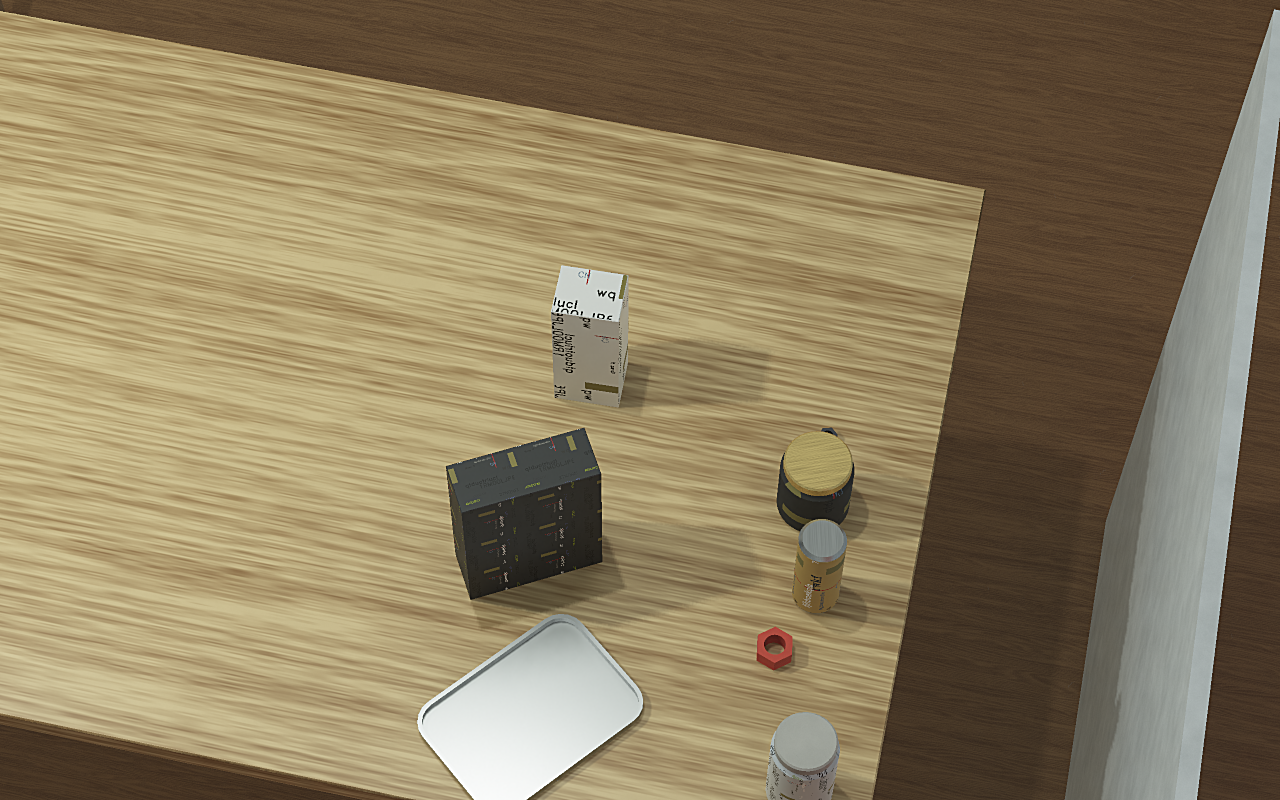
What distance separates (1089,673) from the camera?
3776 mm

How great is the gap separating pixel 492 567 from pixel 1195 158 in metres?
1.78

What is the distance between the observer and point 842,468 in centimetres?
304.1

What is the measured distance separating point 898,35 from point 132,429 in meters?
1.75

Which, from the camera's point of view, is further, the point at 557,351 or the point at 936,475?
the point at 936,475

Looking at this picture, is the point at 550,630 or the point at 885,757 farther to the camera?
the point at 885,757

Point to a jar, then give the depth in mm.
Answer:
(815, 480), 3033 mm

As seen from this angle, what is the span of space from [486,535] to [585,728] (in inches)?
9.49

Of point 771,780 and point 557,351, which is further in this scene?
point 557,351

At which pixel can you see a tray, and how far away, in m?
(530, 712), 2.997 m

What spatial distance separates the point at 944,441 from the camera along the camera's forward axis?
407.7cm

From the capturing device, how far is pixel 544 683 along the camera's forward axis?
9.892 feet

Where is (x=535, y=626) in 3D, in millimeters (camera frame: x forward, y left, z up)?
(3040, 116, -252)

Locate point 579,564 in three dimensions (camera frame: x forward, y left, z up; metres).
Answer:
(3.081, 0.068, -0.186)

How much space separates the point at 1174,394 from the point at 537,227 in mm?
798

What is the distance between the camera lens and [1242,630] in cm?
392.2

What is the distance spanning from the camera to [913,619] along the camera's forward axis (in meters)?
3.93

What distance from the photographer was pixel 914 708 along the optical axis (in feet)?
12.65

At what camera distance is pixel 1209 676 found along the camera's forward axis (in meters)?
2.58
